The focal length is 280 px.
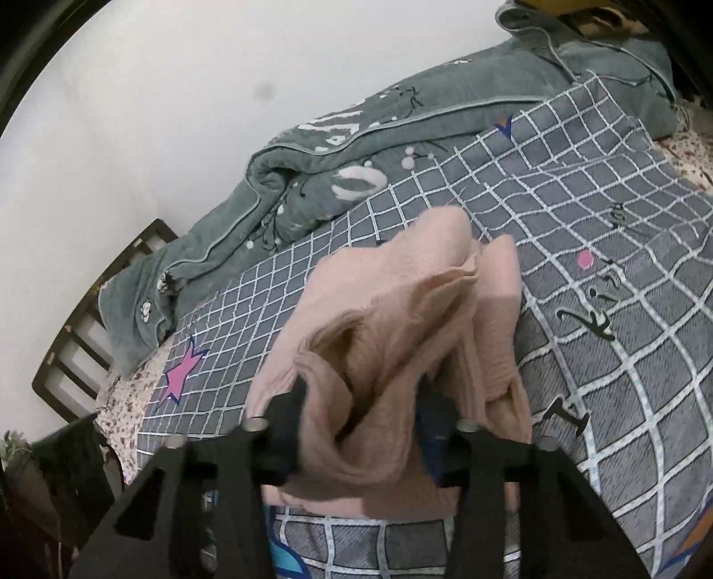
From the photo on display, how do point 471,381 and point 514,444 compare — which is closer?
point 514,444

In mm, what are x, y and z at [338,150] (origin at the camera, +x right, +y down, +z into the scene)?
(-43, -279, 446)

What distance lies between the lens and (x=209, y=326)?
48.7 centimetres

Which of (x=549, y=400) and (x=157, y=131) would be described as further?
(x=157, y=131)

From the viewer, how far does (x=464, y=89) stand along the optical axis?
0.33 meters

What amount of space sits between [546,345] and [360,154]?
422 millimetres

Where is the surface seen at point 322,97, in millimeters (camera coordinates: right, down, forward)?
(-118, -620, 652)

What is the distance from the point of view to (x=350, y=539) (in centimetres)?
12.8

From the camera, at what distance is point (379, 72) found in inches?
22.55

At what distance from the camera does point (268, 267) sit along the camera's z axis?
501 millimetres

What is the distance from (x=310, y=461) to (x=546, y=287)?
0.621 ft

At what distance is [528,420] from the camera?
11.1cm

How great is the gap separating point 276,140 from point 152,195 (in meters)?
0.93

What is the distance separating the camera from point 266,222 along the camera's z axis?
52.4cm

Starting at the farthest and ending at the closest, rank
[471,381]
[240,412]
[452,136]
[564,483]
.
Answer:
1. [452,136]
2. [240,412]
3. [471,381]
4. [564,483]

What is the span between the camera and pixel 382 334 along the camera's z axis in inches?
4.22

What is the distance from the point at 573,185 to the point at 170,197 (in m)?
1.36

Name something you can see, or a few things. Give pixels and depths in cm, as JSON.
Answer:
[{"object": "pink garment", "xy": [401, 338], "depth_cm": 10.6}]
